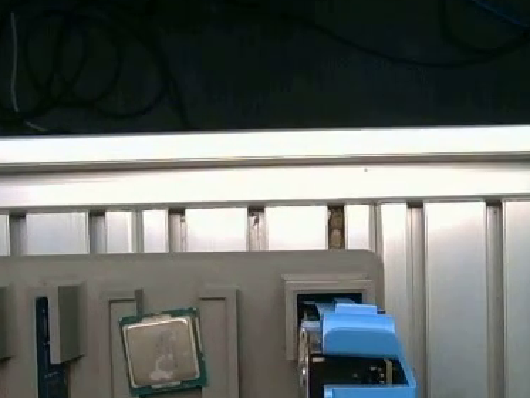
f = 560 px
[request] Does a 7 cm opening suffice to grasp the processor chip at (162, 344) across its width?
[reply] yes
